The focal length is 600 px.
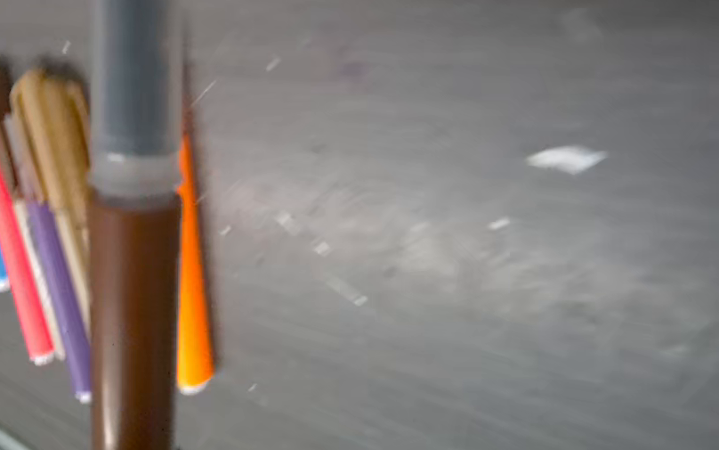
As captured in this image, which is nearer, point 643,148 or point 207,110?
point 643,148

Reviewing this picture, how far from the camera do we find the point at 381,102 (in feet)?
0.594

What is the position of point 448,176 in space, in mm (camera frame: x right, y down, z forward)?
(22, -13, 183)

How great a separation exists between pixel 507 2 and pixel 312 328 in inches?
4.49

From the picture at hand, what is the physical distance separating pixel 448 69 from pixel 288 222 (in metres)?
0.069

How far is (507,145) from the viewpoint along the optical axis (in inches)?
6.90

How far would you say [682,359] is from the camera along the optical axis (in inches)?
7.21

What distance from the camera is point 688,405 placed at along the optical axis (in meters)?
0.187

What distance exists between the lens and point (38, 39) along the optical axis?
0.709 feet

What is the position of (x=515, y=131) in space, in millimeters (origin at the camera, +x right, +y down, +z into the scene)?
(36, -23, 173)

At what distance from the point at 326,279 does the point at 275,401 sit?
5.8 centimetres

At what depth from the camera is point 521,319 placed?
0.193 metres

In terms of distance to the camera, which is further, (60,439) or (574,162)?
(60,439)

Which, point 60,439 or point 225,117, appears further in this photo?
point 60,439

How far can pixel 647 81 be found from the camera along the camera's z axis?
0.527 feet

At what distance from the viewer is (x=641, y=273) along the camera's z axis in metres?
0.178

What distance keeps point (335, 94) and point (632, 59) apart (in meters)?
0.068
